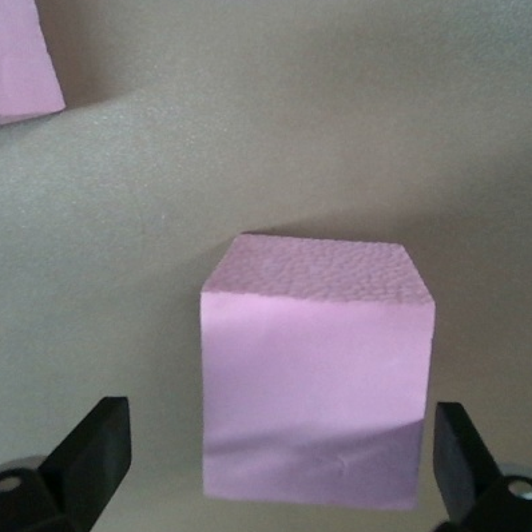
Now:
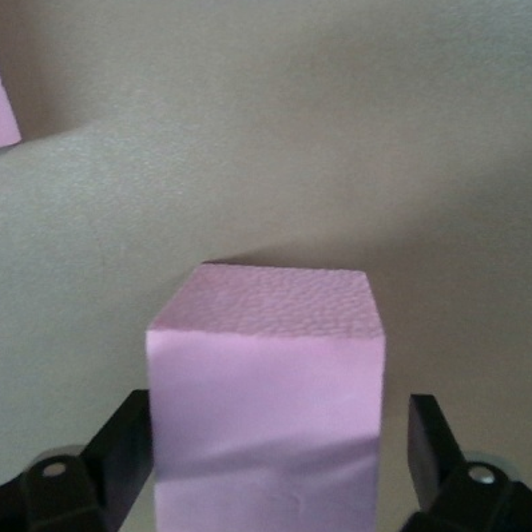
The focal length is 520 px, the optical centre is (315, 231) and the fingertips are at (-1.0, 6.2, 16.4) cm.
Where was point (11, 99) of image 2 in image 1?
[56, 66]
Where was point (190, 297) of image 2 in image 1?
[237, 263]
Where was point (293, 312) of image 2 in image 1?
[340, 279]
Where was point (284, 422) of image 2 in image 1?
[333, 385]
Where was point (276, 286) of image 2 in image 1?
[318, 256]
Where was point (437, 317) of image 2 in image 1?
[471, 292]
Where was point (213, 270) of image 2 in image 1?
[253, 240]
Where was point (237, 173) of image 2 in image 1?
[278, 144]
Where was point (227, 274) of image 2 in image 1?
[269, 244]
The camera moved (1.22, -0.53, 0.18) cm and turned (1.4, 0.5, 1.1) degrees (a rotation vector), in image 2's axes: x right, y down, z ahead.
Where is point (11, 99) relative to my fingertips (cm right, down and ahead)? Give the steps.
Match in image 1: (56, 66)
Lens distortion: small
Without the rotation = (56, 66) rotated by (-1.4, -0.5, -1.1) degrees = (49, 84)
Shift in x = 49 - 11 = 38 px
Pixels from centre = 49 - 315 = -266 px
Depth = (focal length * move right - pixels from centre * move ahead) / shift = (520 * 1.22 - (-266) * 0.18) / 38 = (634.4 - (-47.88)) / 38 = 682.28 / 38 = 18.0 cm
Right of the camera = (x - centre x) * depth / focal length = (11 - 315) * 18.0 / 520 = -10.5 cm
Down from the camera = (y - centre y) * depth / focal length = (99 - 231) * 18.0 / 520 = -4.6 cm
Offset = (right, down, depth) - fingertips = (-10.5, -4.6, 18.0) - (-1.0, 6.2, 16.4) = (-9.5, -10.8, 1.6) cm
Between the fingers? no
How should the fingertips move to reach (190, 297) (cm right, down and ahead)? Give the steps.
Match in image 1: (237, 263)
Lens distortion: small
Without the rotation = (237, 263) rotated by (-1.4, -0.5, -1.1) degrees = (233, 277)
Shift in x = 233 - 190 = 43 px
Pixels from centre = 233 - 315 = -82 px
Depth = (focal length * move right - pixels from centre * move ahead) / shift = (520 * 1.22 - (-82) * 0.18) / 43 = (634.4 - (-14.76)) / 43 = 649.16 / 43 = 15.1 cm
Right of the camera = (x - centre x) * depth / focal length = (190 - 315) * 15.1 / 520 = -3.6 cm
Down from the camera = (y - centre y) * depth / focal length = (297 - 231) * 15.1 / 520 = 1.9 cm
Offset = (right, down, depth) - fingertips = (-3.6, 1.9, 15.1) - (-1.0, 6.2, 16.4) = (-2.6, -4.3, -1.3) cm
Between the fingers? no
